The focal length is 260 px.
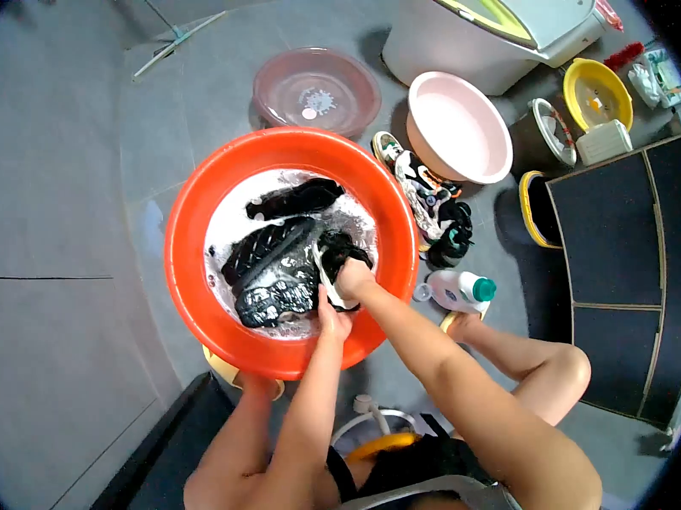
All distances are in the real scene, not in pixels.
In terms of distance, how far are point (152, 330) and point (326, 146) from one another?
1.927ft

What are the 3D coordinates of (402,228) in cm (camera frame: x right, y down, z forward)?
(13.4, -5.7, 55.4)

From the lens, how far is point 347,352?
1.632 ft

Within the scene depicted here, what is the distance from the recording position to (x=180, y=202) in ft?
1.522

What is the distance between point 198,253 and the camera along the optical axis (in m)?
0.544

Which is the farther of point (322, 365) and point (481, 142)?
point (481, 142)

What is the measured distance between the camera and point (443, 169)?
78.9 cm

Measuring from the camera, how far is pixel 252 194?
59.3 centimetres

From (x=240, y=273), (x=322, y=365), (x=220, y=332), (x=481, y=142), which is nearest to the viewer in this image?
(x=322, y=365)

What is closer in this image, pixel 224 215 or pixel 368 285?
pixel 368 285

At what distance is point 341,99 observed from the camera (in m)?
0.686

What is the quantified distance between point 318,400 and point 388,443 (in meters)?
0.293

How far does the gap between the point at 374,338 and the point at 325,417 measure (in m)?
0.218

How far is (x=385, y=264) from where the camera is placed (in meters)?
0.606

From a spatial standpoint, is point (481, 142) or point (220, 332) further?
point (481, 142)

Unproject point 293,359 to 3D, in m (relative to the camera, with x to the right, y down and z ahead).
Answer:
(-0.097, 0.223, 0.521)

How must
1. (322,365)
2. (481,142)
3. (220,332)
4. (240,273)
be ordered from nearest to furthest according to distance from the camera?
(322,365)
(220,332)
(240,273)
(481,142)

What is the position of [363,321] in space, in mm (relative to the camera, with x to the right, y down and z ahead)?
(51, 144, 555)

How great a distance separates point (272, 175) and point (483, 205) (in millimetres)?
697

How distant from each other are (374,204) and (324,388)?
1.342 feet

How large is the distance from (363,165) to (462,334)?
0.506m

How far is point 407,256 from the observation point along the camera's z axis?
550mm

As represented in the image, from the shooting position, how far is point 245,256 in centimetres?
57.4
